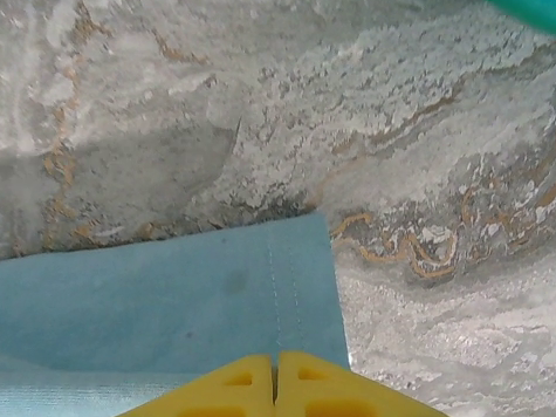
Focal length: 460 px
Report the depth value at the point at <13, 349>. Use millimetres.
151

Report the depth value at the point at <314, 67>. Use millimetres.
157

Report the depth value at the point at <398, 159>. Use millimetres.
167

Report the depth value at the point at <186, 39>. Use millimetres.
150

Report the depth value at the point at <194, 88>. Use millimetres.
153

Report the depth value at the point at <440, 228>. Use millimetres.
174

